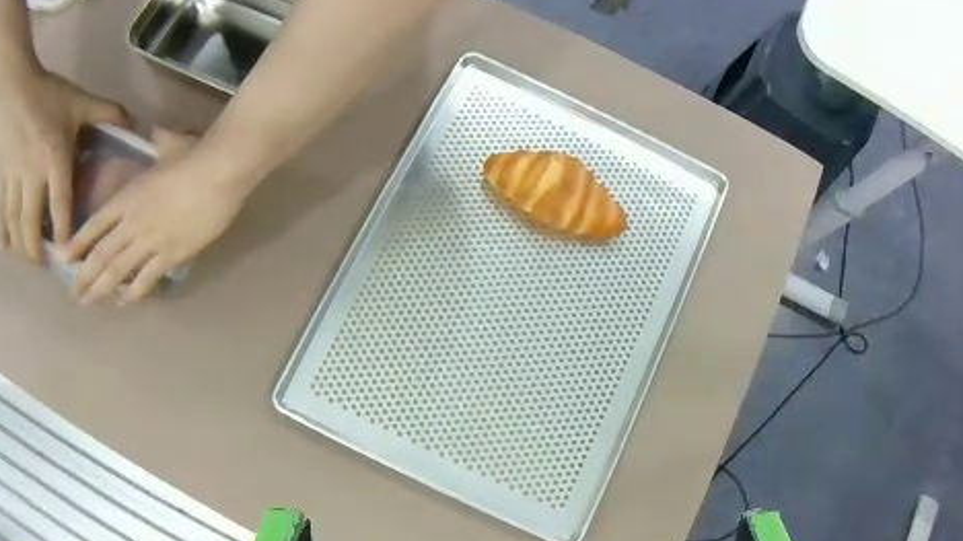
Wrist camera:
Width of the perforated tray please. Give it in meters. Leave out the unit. 0.308
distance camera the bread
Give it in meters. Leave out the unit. 0.677
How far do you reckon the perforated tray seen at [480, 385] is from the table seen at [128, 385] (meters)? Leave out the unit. 0.336
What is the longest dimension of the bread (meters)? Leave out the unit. 0.128
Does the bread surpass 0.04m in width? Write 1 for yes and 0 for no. 1
